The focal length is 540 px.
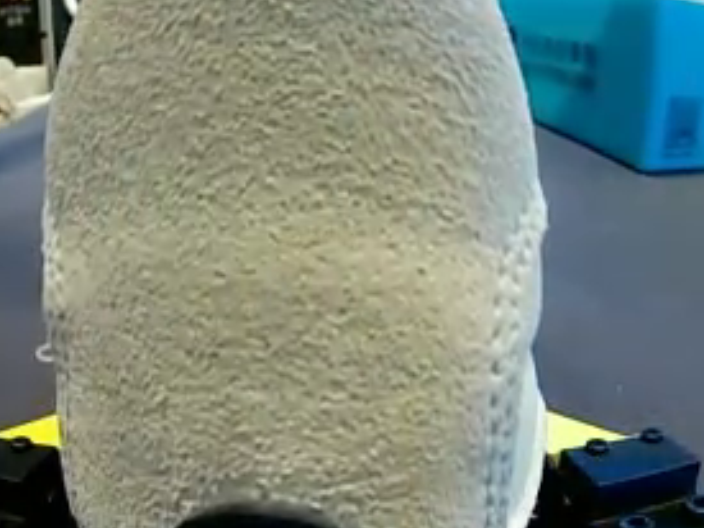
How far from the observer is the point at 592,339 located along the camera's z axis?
191 mm

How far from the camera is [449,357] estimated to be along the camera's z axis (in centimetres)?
5.5

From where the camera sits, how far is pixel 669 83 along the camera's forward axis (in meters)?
0.347

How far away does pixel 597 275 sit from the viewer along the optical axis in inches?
9.29

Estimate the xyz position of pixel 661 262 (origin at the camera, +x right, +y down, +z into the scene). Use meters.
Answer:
(0.158, 0.003, 0.243)

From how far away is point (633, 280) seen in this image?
0.752 ft

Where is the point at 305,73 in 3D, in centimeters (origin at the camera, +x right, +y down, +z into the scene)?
(-0.4, -1.9, 5.1)

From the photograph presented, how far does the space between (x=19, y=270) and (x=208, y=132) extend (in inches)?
9.60

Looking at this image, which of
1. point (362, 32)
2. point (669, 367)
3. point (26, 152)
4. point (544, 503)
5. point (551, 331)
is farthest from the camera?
point (26, 152)

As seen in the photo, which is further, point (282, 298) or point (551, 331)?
point (551, 331)

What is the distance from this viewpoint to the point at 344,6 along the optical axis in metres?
0.051

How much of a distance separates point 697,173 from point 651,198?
0.100 m

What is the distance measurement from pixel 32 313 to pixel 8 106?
419.5 centimetres

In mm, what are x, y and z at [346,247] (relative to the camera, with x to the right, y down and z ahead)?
(0, -2, 52)

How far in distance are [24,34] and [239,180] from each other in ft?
16.065

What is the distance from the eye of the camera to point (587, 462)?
0.079m

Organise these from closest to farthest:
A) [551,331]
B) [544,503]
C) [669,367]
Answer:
[544,503] → [669,367] → [551,331]

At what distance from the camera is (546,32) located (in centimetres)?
47.7

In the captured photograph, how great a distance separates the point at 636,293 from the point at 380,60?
0.211 m

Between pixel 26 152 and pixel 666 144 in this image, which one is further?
pixel 26 152

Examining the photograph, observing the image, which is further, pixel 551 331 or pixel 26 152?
pixel 26 152

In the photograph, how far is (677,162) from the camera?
1.250ft
